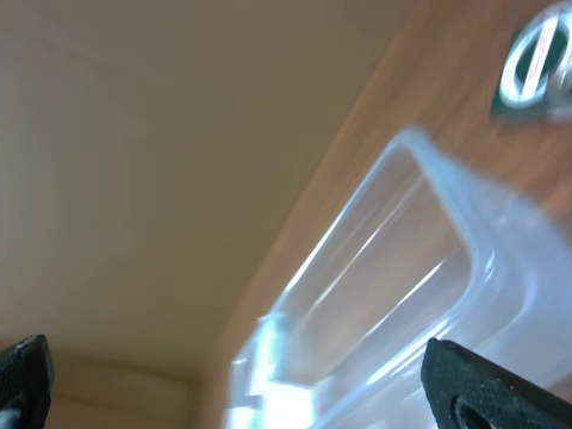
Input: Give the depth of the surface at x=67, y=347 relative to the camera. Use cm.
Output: about 96.4 cm
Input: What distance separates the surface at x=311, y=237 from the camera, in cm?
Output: about 59.6 cm
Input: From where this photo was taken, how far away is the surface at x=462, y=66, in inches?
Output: about 15.1 in
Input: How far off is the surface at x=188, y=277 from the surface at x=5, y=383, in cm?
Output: about 76.5 cm
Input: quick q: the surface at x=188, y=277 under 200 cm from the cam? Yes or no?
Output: yes
